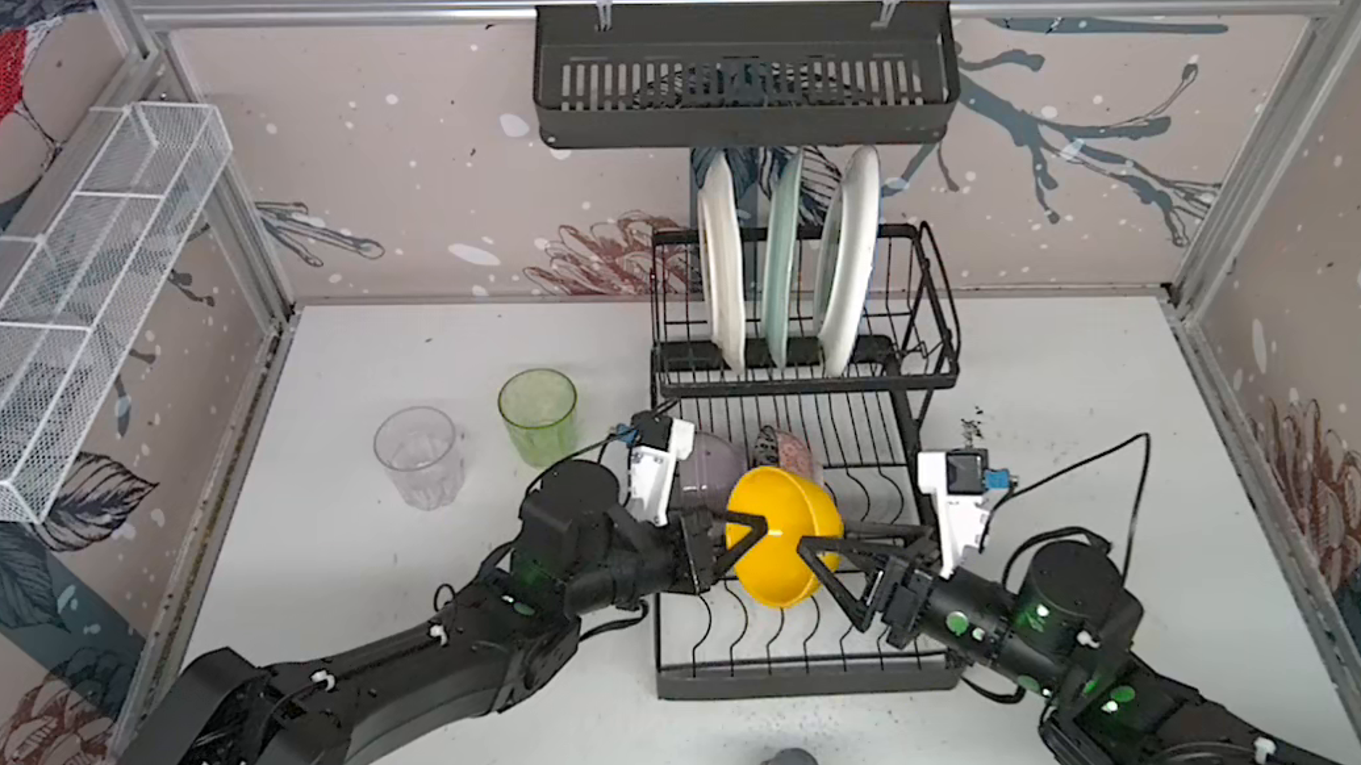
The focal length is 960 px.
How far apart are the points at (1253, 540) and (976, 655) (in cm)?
52.5
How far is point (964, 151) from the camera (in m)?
1.118
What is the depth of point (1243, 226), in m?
1.159
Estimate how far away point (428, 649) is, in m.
0.574
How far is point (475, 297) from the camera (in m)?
1.270
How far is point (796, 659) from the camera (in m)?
0.904
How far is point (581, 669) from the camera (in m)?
0.922
